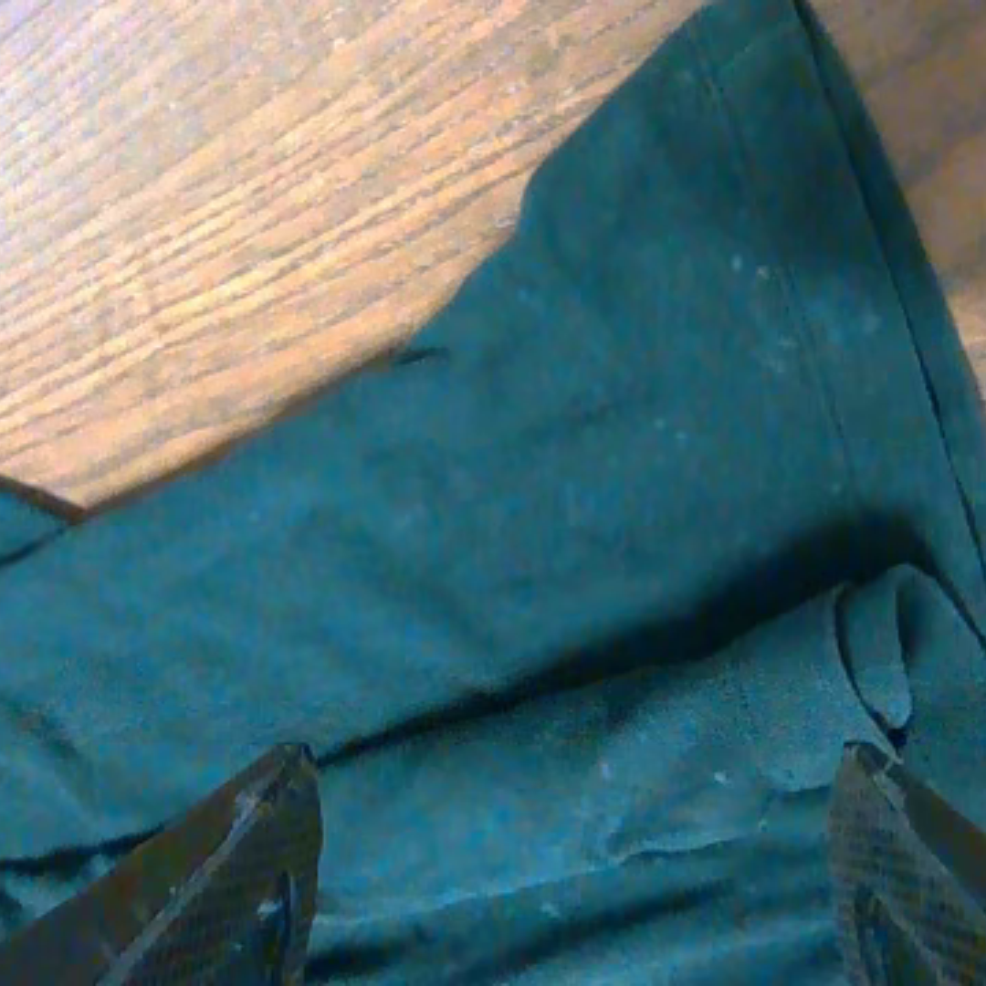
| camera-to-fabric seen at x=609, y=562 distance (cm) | 21.8 |
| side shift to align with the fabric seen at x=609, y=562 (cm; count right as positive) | 0.8 |
